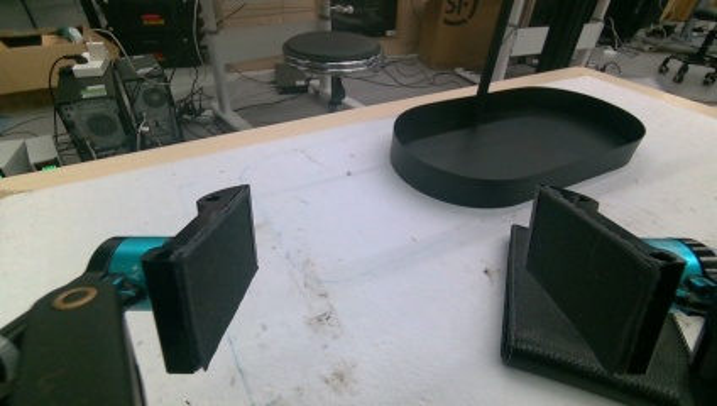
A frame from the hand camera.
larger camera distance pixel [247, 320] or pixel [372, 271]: pixel [372, 271]
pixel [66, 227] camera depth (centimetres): 27.9
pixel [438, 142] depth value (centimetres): 40.6
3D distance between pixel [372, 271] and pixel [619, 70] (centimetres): 344.8
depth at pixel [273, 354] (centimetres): 20.5
